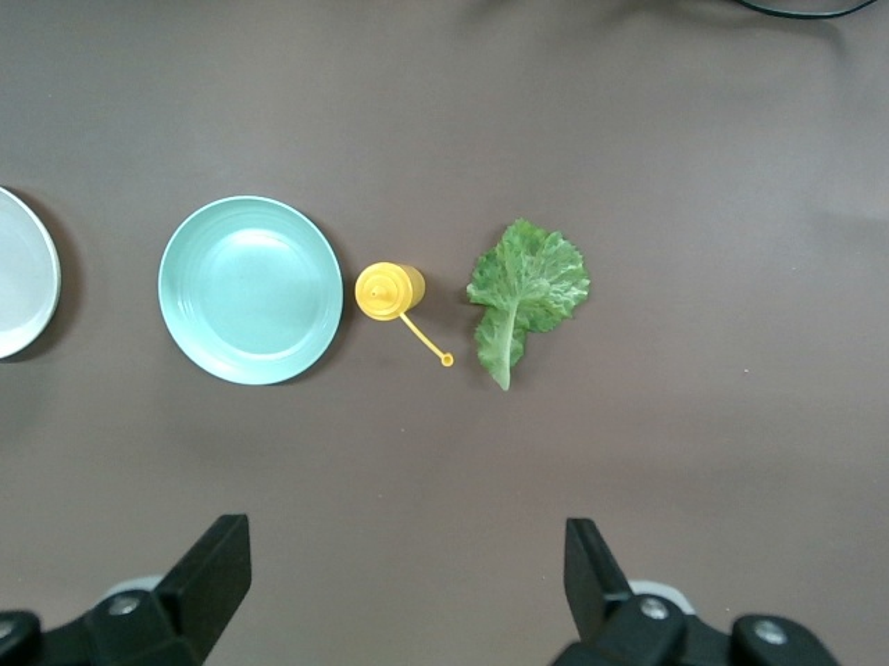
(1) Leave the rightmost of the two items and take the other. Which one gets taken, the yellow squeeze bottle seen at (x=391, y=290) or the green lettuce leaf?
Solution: the yellow squeeze bottle
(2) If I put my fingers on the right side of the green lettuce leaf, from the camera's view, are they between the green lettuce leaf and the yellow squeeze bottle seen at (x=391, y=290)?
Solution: no
